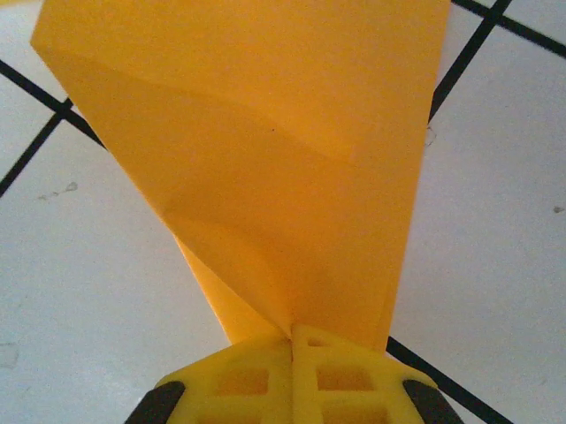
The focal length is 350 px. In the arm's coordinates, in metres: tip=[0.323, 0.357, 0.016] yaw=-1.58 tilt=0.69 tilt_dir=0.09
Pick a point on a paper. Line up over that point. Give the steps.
Paper: pixel (265, 151)
Going straight down, the gripper lands at: (291, 342)
Error right in the picture ~ -0.007 m
Error up in the picture ~ 0.056 m
Picture right, in the arm's axes = (cos(yaw), sin(yaw)) = (cos(-1.58), sin(-1.58)) = (-0.009, -1.000)
Picture up, in the arm's axes = (-sin(yaw), cos(yaw)) = (1.000, -0.009)
Move = error right * picture right + error up * picture up = -0.007 * (-0.009, -1.000) + 0.056 * (1.000, -0.009) = (0.056, 0.006) m
Target = tip + move = (0.323, 0.357) + (0.056, 0.006) = (0.379, 0.363) m
Length of the move = sqrt(0.056**2 + 0.006**2) = 0.056 m
Lined up before the move (within 0.02 m)? 0.056 >= 0.02, so no
